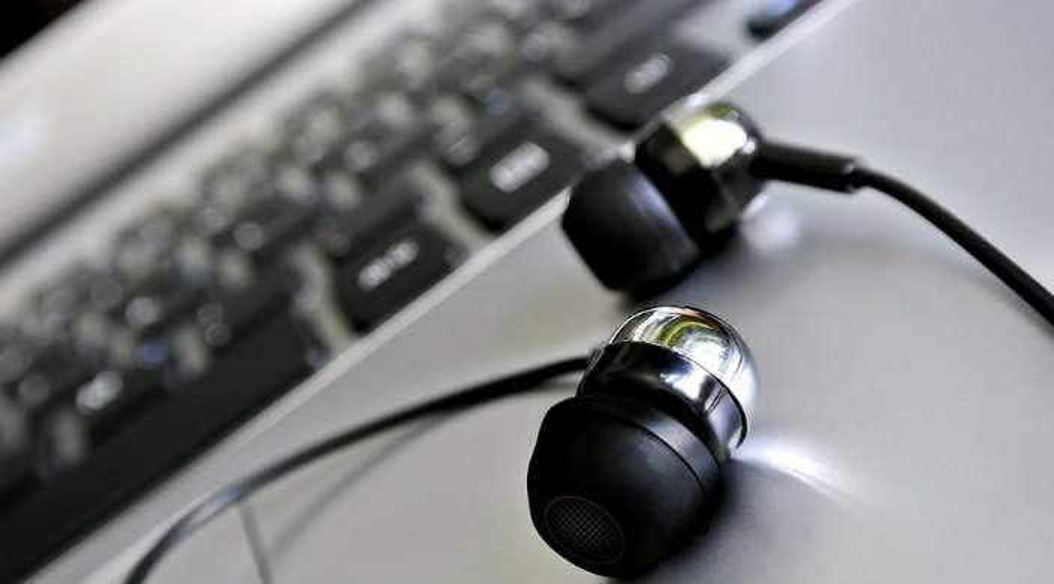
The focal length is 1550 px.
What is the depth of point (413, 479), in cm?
12.5
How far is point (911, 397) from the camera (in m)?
0.106
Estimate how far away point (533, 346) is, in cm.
13.0
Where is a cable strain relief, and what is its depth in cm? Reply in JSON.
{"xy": [806, 166], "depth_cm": 12.0}
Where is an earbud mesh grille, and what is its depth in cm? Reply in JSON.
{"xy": [584, 530], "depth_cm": 10.0}
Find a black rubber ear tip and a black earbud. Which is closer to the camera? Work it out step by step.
Black rubber ear tip: at (617, 484), depth ~ 9.8 cm
Black earbud: at (683, 195), depth ~ 12.0 cm
Compare the depths: 9.8 < 12.0
Answer: black rubber ear tip
